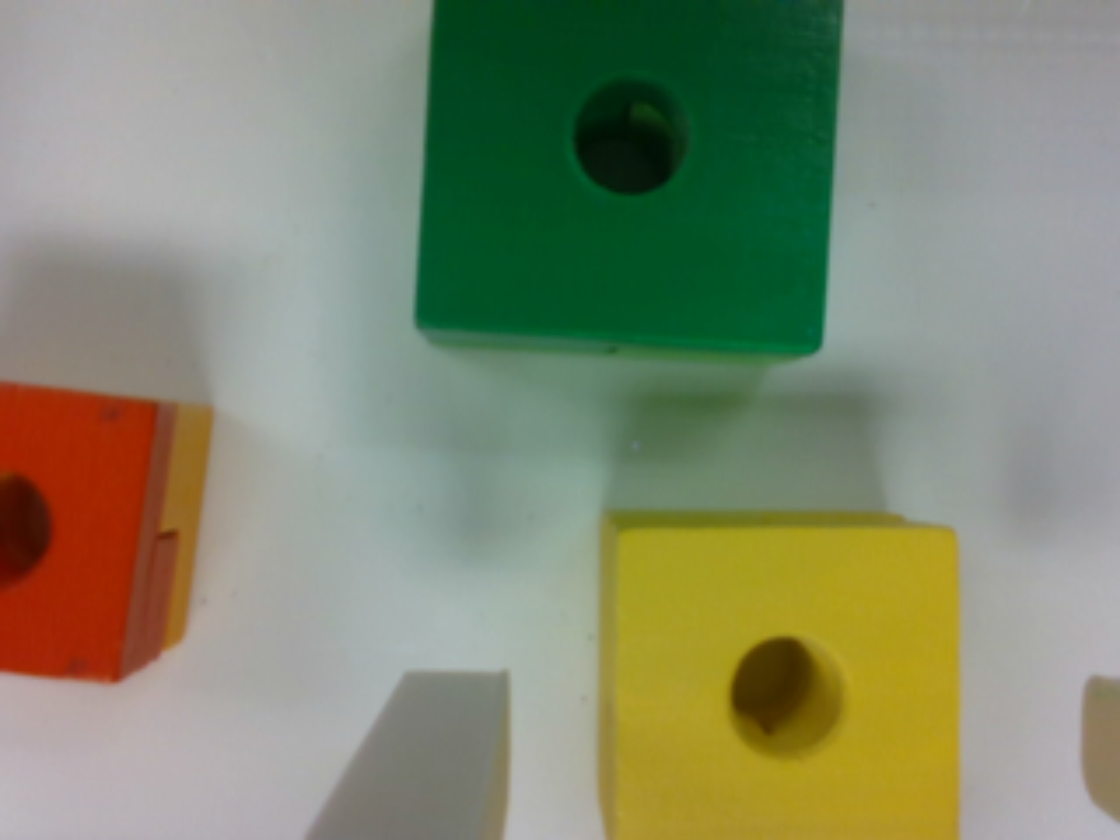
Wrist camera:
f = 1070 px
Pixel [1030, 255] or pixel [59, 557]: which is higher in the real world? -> Pixel [59, 557]
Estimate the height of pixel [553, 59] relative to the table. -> 3 centimeters
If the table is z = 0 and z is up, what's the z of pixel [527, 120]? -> 3 centimeters
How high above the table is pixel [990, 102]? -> 0 centimeters
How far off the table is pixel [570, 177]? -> 3 centimeters
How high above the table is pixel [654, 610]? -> 3 centimeters
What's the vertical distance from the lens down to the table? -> 18 centimeters
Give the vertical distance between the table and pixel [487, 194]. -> 3 centimeters
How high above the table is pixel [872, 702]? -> 3 centimeters
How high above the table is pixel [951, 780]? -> 3 centimeters
